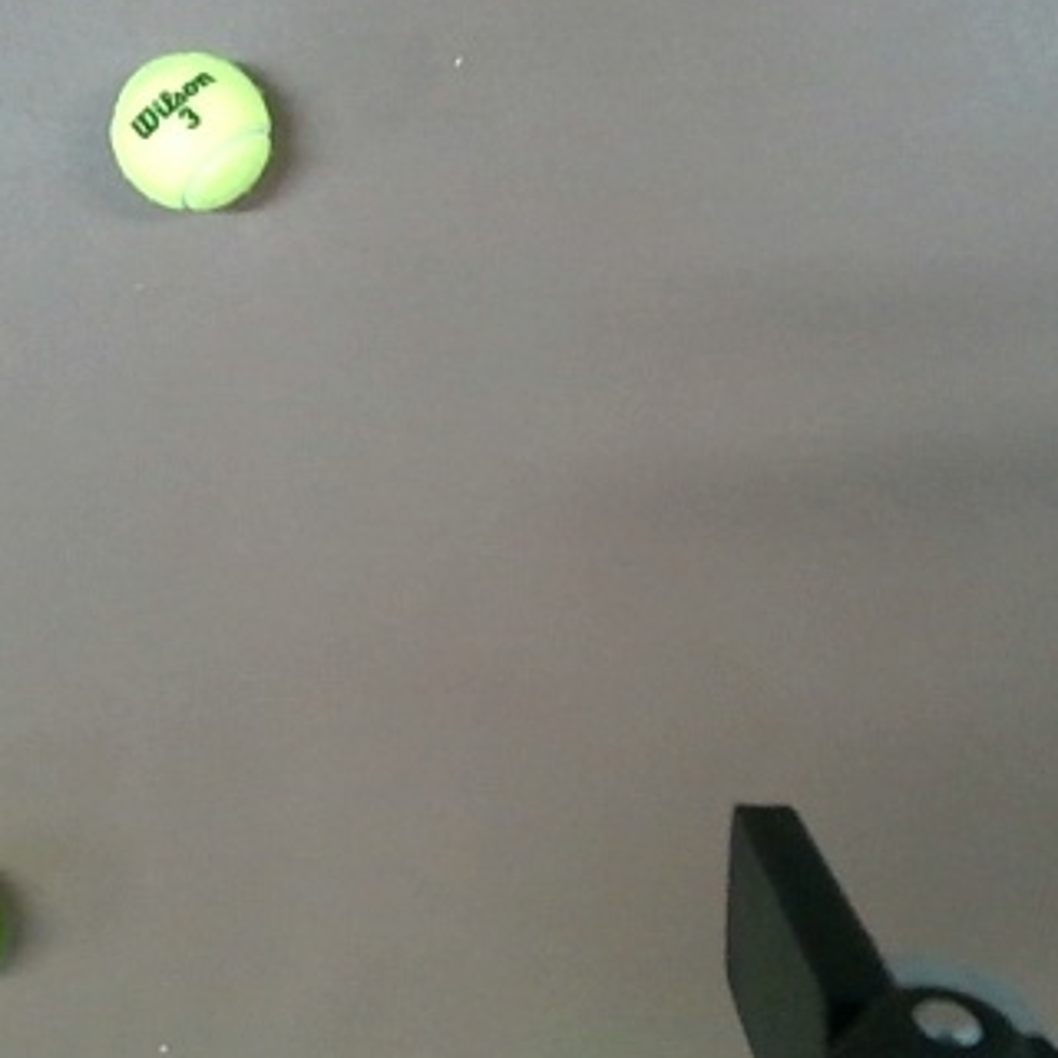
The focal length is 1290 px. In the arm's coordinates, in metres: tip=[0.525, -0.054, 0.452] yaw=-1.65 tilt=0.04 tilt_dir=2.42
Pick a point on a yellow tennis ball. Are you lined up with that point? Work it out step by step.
Yellow tennis ball: at (193, 114)
Where the gripper would land: (437, 404)
Error right in the image: about -0.100 m
Error up in the image: about 0.134 m
Image right, in the arm's axes = (cos(yaw), sin(yaw)) = (cos(-1.65), sin(-1.65)) = (-0.079, -0.997)
Image up, in the arm's axes = (-sin(yaw), cos(yaw)) = (0.997, -0.079)
Move = error right * image right + error up * image up = -0.100 * (-0.079, -0.997) + 0.134 * (0.997, -0.079) = (0.141, 0.089) m
New position = tip + move = (0.525, -0.054) + (0.141, 0.089) = (0.666, 0.035) m
Length of the move = sqrt(0.141^2 + 0.089^2) = 0.167 m
Lined up (within 0.02 m)? 0.167 >= 0.02, so no
